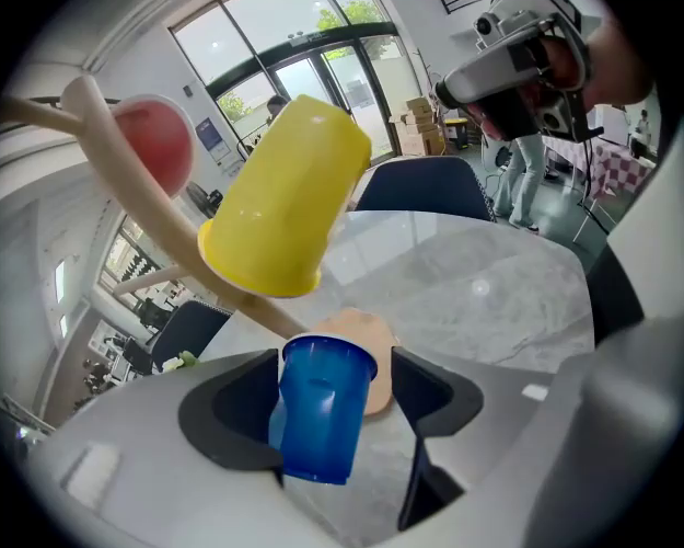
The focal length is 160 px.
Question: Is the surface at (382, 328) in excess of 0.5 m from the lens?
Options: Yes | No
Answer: No

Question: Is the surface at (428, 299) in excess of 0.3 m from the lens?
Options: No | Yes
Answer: No

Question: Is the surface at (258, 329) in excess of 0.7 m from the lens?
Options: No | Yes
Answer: No

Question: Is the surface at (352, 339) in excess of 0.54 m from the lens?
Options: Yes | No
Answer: No

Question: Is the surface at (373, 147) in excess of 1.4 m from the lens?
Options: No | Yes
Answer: Yes

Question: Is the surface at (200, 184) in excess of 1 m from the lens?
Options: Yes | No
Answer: Yes

